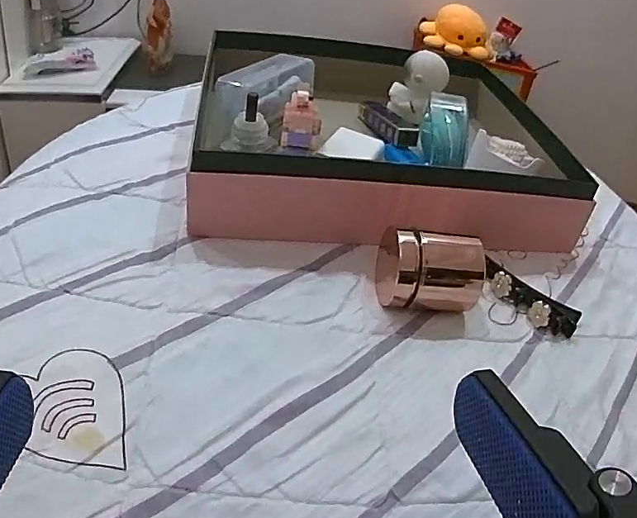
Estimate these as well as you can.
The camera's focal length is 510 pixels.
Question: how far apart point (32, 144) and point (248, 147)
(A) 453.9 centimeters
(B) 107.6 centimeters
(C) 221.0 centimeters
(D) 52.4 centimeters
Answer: B

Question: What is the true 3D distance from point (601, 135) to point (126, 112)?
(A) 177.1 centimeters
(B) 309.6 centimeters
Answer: A

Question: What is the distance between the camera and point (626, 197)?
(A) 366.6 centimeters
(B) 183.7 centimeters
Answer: B

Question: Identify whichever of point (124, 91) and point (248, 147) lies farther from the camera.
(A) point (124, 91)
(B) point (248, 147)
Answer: A

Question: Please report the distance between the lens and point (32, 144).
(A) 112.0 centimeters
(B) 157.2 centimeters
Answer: A

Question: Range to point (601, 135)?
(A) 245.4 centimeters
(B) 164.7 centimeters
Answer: B

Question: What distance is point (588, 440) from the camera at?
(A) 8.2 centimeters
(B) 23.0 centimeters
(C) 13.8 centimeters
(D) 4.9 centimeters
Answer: B

